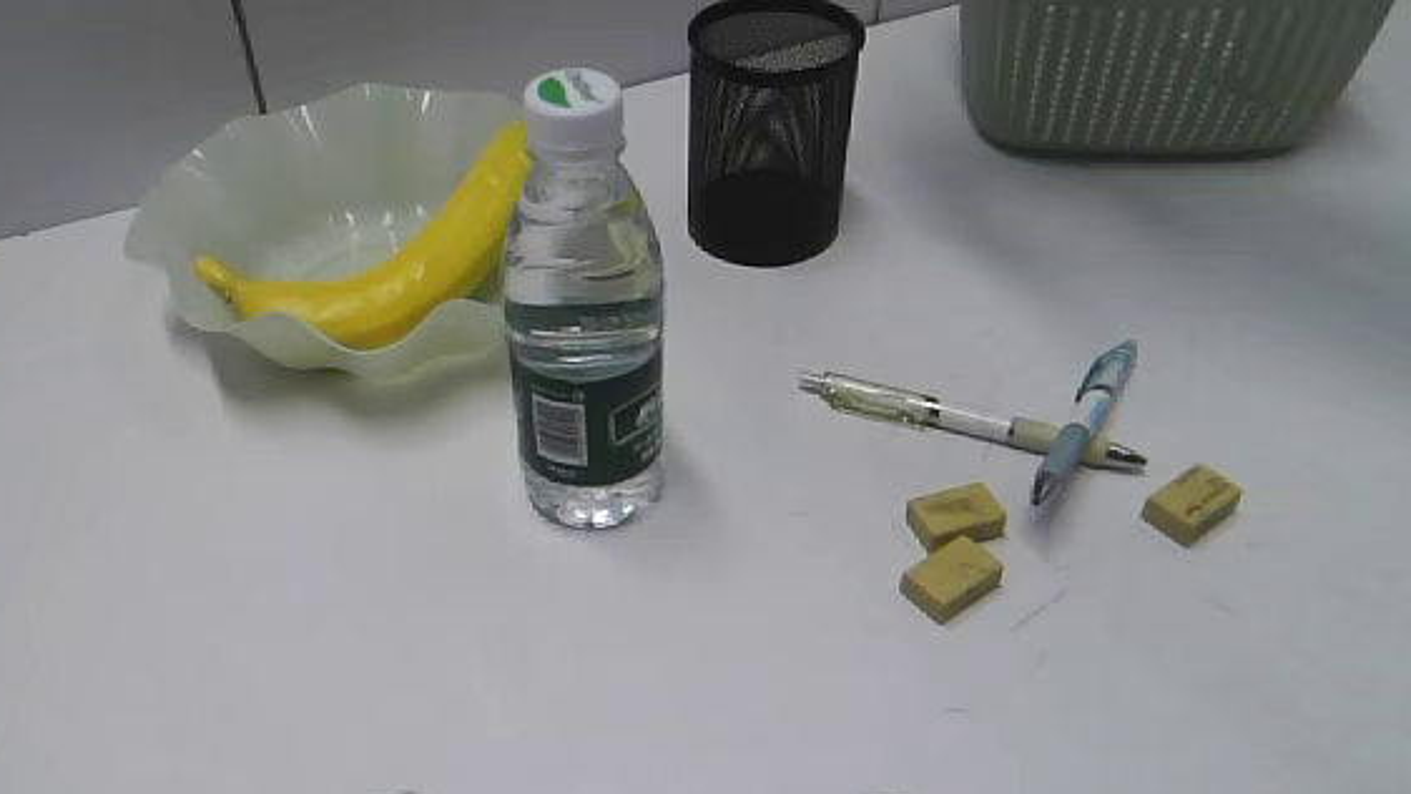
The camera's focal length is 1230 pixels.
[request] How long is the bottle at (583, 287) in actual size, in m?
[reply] approx. 0.170 m
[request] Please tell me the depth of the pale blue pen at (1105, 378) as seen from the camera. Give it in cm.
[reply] approx. 52.0 cm
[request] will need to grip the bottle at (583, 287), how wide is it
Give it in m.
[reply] approx. 0.054 m
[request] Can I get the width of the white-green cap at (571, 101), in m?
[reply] approx. 0.029 m
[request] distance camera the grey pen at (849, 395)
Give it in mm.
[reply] approx. 536 mm
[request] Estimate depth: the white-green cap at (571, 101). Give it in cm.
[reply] approx. 38.4 cm
